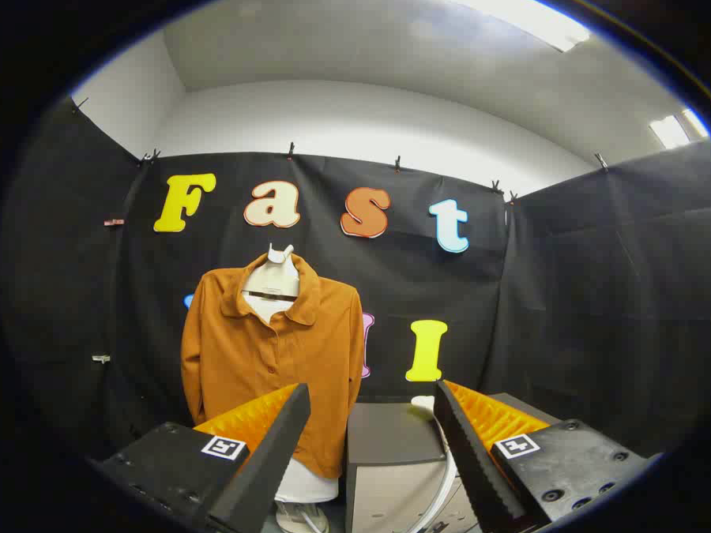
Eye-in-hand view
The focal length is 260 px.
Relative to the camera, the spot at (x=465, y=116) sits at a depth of 1.529 m.
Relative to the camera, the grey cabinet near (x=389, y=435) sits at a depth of 0.445 m.
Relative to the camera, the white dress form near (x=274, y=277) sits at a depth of 0.581 m.
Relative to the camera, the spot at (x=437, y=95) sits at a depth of 1.584 m.
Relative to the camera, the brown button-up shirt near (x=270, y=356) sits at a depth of 0.519 m.
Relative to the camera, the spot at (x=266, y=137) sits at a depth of 1.229 m.
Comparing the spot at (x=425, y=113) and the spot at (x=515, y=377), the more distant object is the spot at (x=425, y=113).
